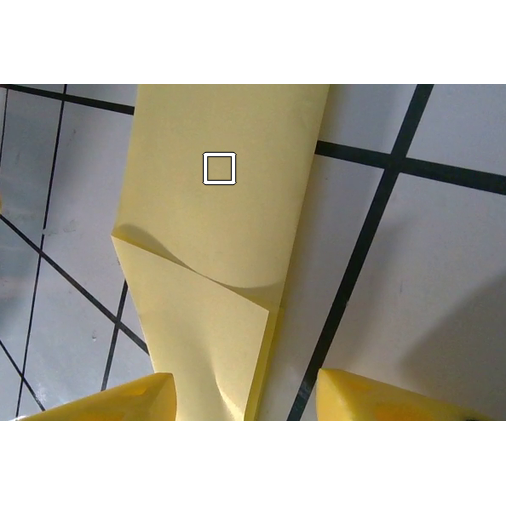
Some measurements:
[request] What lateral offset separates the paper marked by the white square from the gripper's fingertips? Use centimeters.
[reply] left: 0.8
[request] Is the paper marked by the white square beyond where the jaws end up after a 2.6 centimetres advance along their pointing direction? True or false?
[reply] True.
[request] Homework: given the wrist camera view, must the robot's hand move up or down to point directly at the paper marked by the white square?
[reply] up
